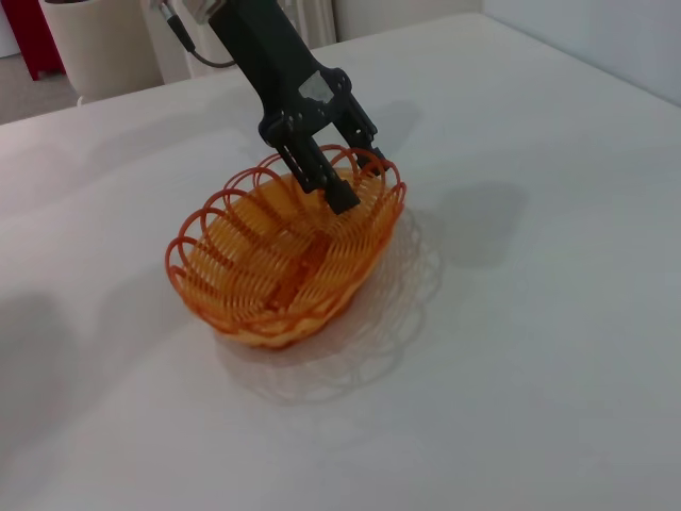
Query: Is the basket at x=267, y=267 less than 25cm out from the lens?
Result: no
